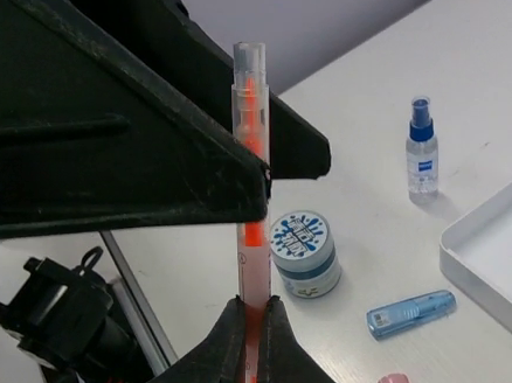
Q1. Is the width of the blue-capped bottle above 12 mm?
a. Yes b. No
A1. a.

Q2. Where along the depth axis is the blue-capped bottle, counting from the camera?
a. 884 mm b. 1745 mm c. 448 mm d. 227 mm
A2. c.

